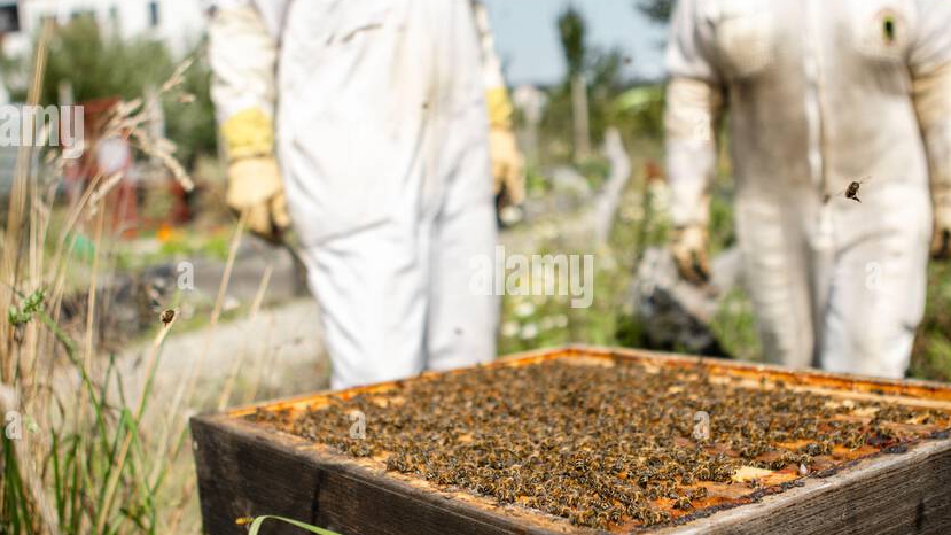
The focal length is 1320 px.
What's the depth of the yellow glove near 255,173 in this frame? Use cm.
251.3 cm
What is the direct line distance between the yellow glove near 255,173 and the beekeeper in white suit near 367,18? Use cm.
36.3 cm
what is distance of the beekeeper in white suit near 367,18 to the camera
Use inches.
97.8 in
